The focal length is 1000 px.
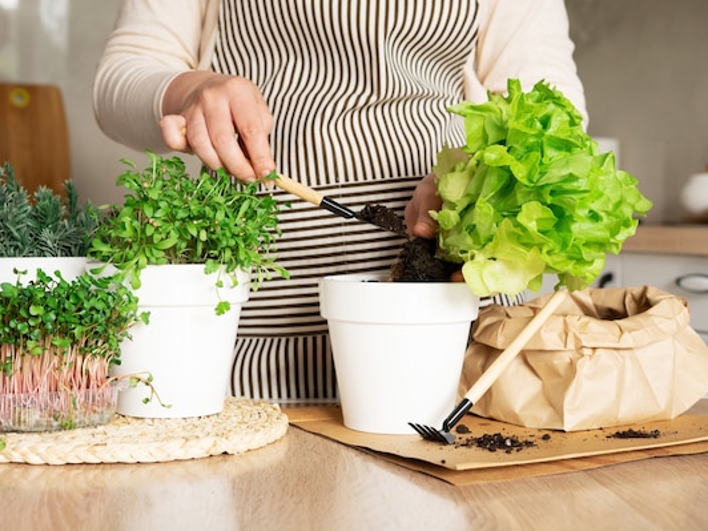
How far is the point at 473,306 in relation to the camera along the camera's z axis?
91 centimetres

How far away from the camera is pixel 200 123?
988 mm

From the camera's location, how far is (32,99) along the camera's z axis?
135 inches

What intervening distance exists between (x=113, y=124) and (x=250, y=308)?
308 mm

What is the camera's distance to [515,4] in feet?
4.34

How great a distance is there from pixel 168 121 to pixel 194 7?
0.41 metres

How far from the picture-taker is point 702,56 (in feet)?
10.6

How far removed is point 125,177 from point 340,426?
0.31 meters

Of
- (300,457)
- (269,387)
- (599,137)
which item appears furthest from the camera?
(599,137)

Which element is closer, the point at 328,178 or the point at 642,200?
the point at 642,200

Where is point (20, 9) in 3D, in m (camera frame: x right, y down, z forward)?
(-1.16, -0.89, 3.47)

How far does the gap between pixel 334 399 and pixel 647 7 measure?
2698 millimetres

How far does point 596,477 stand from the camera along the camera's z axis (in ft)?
2.59

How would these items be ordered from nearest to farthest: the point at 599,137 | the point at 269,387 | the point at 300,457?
the point at 300,457
the point at 269,387
the point at 599,137

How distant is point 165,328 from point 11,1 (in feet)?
9.59

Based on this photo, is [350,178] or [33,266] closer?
[33,266]

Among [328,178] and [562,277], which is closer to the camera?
[562,277]

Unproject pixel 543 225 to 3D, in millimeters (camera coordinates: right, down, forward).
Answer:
(161, -34, 852)

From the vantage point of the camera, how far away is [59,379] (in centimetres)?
82

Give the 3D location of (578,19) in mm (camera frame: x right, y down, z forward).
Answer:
(828, -909, 3692)

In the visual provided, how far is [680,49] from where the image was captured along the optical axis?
3.31m

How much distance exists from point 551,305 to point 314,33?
53 centimetres

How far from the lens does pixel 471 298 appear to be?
909mm
